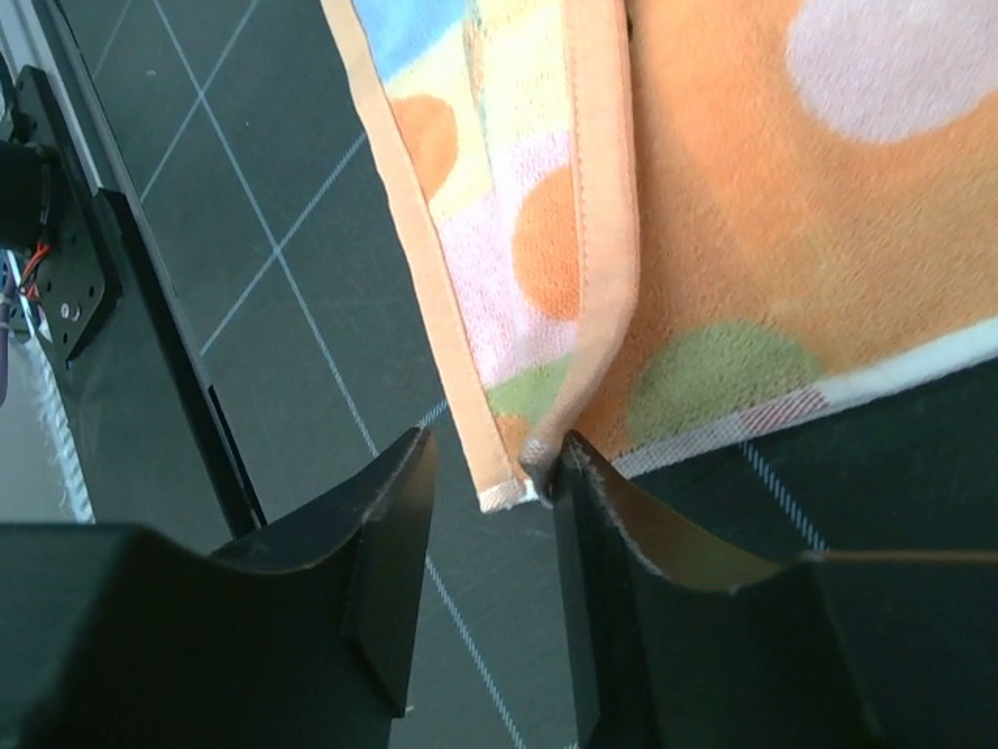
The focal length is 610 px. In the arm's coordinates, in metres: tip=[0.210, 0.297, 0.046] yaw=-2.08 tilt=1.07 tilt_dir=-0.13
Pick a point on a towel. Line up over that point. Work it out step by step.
Towel: at (697, 227)
Spot straight below the gripper: (523, 445)
Error right in the image ≈ 0.045 m
Error up in the image ≈ 0.054 m
Image right, in the arm's axes = (cos(yaw), sin(yaw)) = (cos(-2.08), sin(-2.08)) = (-0.487, -0.873)
Image up, in the arm's axes = (-sin(yaw), cos(yaw)) = (0.873, -0.487)
Move = error right × image right + error up × image up = 0.045 × (-0.487, -0.873) + 0.054 × (0.873, -0.487) = (0.025, -0.066) m
Target = tip + move = (0.210, 0.297) + (0.025, -0.066) = (0.235, 0.231) m
Length of the move = √(0.025² + (-0.066)²) = 0.071 m
Already lined up (within 0.02 m)? 0.071 ≥ 0.02, so no
